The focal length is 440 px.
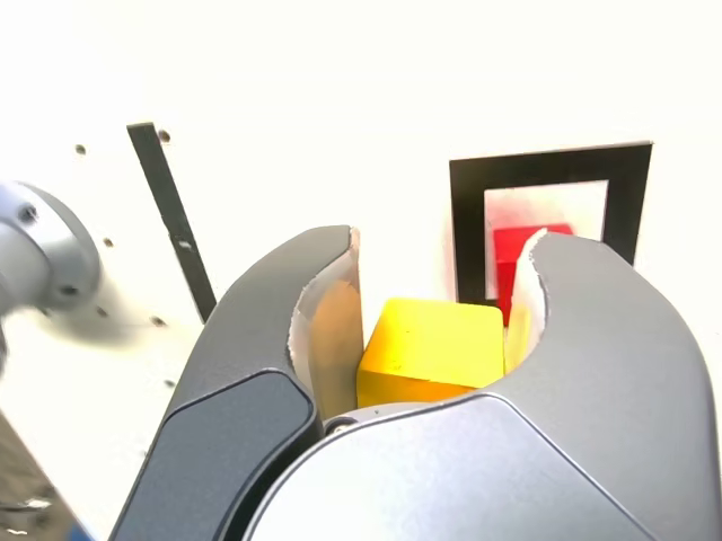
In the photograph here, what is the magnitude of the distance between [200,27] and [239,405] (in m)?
0.231

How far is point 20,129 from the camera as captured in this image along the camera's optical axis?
11.22 inches

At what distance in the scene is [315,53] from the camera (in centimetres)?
22.6

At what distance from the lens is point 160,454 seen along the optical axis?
6.4 cm

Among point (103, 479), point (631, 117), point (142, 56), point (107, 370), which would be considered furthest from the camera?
point (103, 479)

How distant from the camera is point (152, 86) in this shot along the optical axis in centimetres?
25.2

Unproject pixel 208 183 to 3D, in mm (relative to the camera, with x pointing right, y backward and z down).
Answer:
(-94, -275, -55)

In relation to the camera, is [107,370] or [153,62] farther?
[107,370]

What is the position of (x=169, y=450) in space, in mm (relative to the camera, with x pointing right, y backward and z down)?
(-28, -64, 26)

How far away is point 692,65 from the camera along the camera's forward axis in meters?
0.197

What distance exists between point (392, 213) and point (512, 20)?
0.113m

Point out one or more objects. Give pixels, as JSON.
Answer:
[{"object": "red cube", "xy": [514, 251]}, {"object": "yellow cube", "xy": [432, 349]}]

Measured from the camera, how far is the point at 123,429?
426mm

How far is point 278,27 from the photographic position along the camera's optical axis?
22.4 centimetres

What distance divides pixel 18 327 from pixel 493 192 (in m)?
0.410

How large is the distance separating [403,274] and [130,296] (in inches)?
8.38

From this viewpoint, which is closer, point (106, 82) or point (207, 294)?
point (106, 82)

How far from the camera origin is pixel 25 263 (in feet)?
0.971
